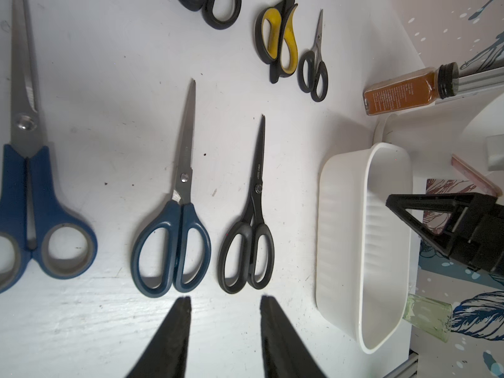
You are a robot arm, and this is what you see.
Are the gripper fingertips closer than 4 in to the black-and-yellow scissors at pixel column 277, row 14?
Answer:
no
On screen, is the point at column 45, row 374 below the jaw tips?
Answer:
yes
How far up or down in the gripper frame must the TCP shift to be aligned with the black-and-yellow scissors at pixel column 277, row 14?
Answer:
up by 5.5 in
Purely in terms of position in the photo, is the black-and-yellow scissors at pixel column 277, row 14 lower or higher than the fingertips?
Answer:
higher
